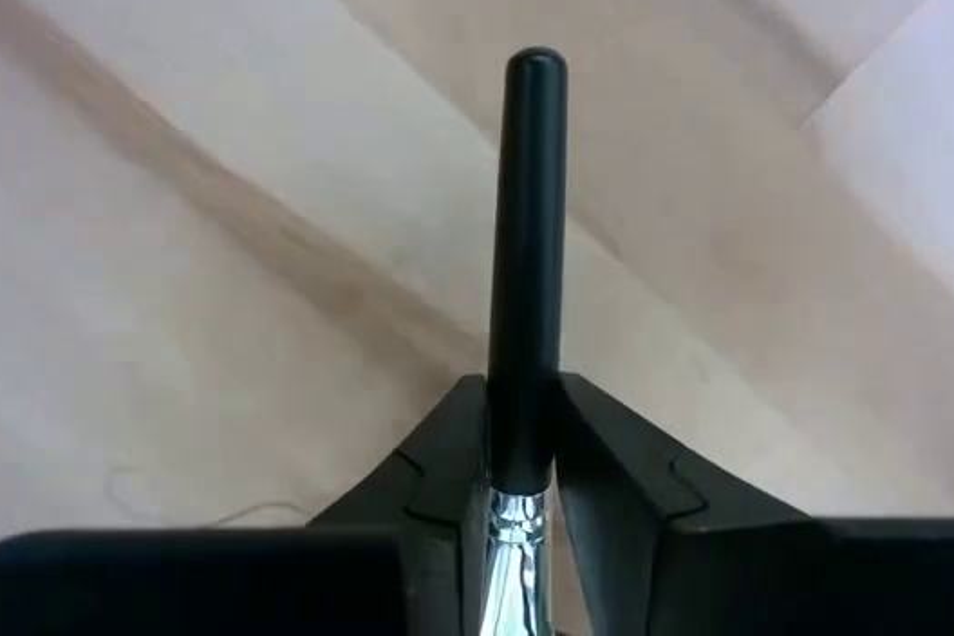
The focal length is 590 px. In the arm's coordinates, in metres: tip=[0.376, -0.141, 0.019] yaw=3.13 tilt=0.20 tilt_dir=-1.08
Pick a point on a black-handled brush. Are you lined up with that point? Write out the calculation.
Black-handled brush: at (528, 239)
Spot straight below the gripper: (534, 411)
Gap right in the image: about -0.001 m
Gap up in the image: about 0.032 m
Image right, in the arm's axes = (cos(yaw), sin(yaw)) = (cos(3.13), sin(3.13)) = (-1.000, 0.012)
Image up, in the arm's axes = (-sin(yaw), cos(yaw)) = (-0.012, -1.000)
Move = gap right * image right + gap up * image up = -0.001 * (-1.000, 0.012) + 0.032 * (-0.012, -1.000) = (0.001, -0.032) m
Target = tip + move = (0.376, -0.141) + (0.001, -0.032) = (0.377, -0.173) m
Distance to move = sqrt(0.001^2 + (-0.032)^2) = 0.032 m
Lined up (within 0.02 m)? 0.032 >= 0.02, so no
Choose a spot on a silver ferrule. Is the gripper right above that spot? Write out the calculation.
Silver ferrule: at (515, 510)
Spot straight below the gripper: (534, 411)
Gap right in the image: about -0.003 m
Gap up in the image: about -0.015 m
Image right, in the arm's axes = (cos(yaw), sin(yaw)) = (cos(3.13), sin(3.13)) = (-1.000, 0.012)
Image up, in the arm's axes = (-sin(yaw), cos(yaw)) = (-0.012, -1.000)
Move = gap right * image right + gap up * image up = -0.003 * (-1.000, 0.012) + (-0.015) * (-0.012, -1.000) = (0.003, 0.015) m
Target = tip + move = (0.376, -0.141) + (0.003, 0.015) = (0.379, -0.126) m
Distance to move = sqrt(0.003^2 + 0.015^2) = 0.015 m
Lined up (within 0.02 m)? 0.015 < 0.02, so yes
